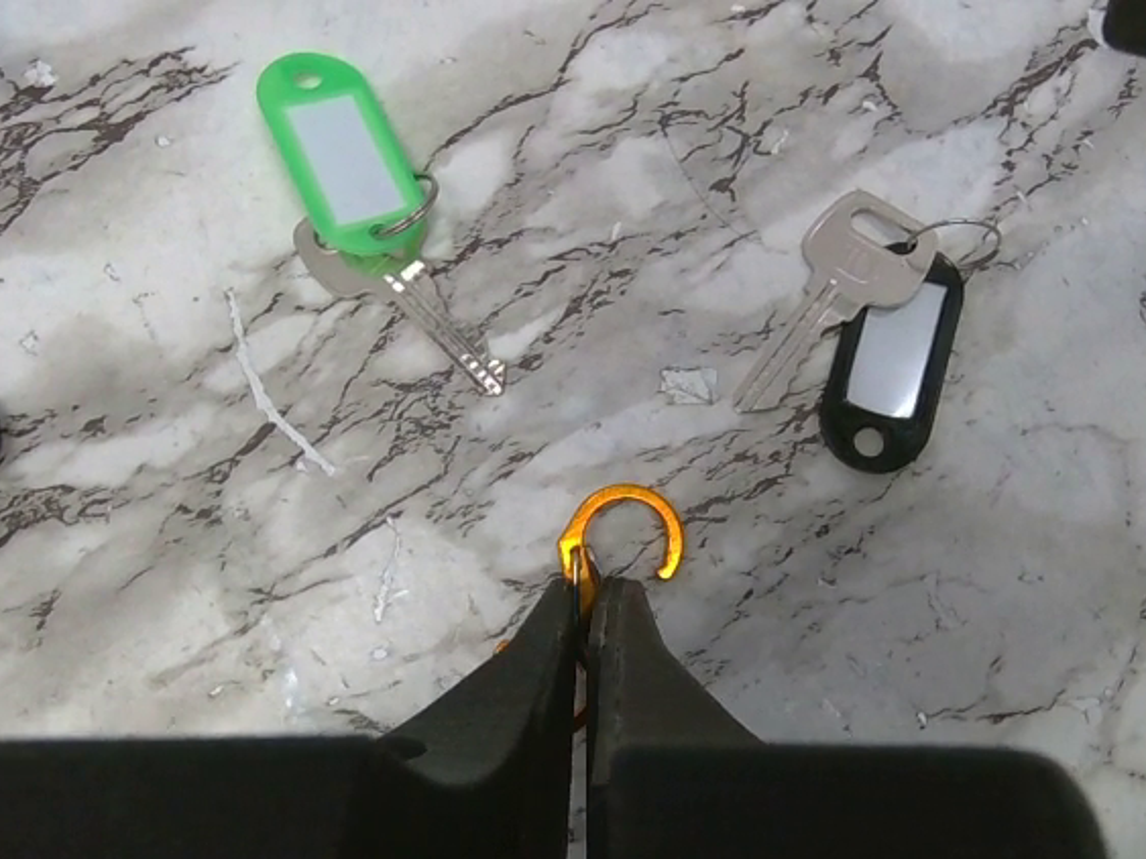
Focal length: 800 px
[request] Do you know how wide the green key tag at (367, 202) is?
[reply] Somewhere near 2.2 cm.
